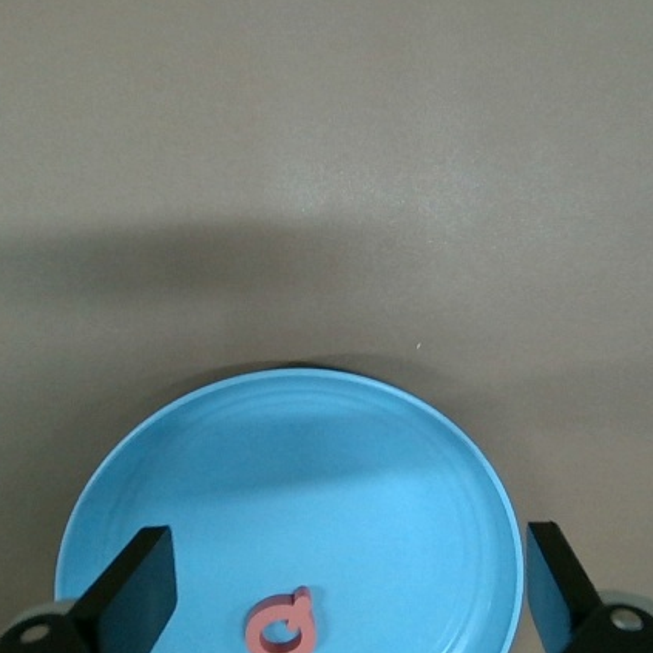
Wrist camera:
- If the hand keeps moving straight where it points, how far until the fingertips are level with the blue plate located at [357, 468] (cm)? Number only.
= 10.3
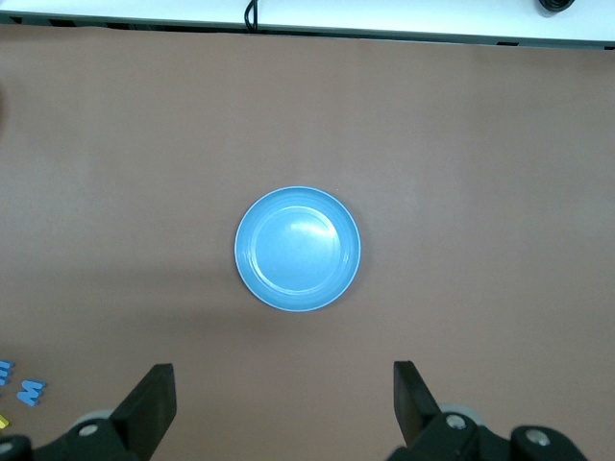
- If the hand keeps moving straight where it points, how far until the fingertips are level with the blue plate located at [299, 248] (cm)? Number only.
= 43.9
